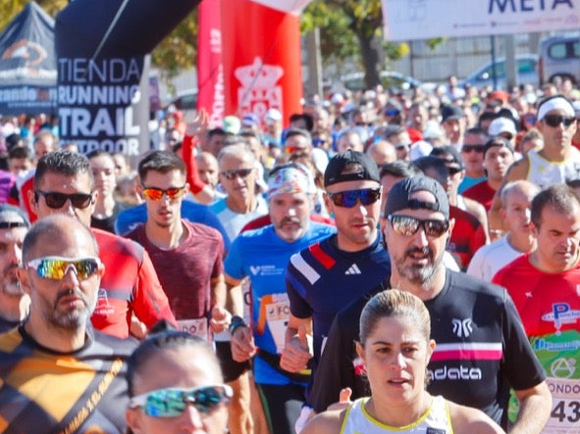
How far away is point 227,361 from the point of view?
10.9 m

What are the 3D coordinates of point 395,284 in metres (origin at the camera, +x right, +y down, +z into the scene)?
(0.40, 0.26, 6.68)

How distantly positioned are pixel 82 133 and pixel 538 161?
562 cm

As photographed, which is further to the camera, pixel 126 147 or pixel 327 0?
pixel 327 0

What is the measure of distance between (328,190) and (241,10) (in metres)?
17.7

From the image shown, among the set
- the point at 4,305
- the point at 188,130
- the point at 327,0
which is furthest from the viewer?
the point at 327,0

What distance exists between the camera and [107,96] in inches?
678

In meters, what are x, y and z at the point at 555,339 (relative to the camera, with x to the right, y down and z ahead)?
(1.17, 0.54, 7.59)

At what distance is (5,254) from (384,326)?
194 centimetres

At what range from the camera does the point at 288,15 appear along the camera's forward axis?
25620 millimetres

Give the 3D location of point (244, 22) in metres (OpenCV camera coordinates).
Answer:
(-0.63, -2.79, 25.32)

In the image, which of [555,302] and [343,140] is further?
[343,140]

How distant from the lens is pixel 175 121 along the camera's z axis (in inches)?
1606

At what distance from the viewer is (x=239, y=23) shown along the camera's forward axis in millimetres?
25309

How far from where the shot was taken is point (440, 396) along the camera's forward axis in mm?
5945

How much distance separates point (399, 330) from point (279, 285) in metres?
4.42

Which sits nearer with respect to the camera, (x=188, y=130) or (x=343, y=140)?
(x=343, y=140)

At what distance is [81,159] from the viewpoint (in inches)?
333

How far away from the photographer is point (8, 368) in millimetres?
5469

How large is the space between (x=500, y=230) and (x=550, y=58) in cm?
4505

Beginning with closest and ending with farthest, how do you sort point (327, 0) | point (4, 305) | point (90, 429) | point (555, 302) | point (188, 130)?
point (90, 429), point (4, 305), point (555, 302), point (188, 130), point (327, 0)

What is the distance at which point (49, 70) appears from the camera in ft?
120

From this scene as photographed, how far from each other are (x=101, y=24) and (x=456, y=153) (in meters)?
3.91
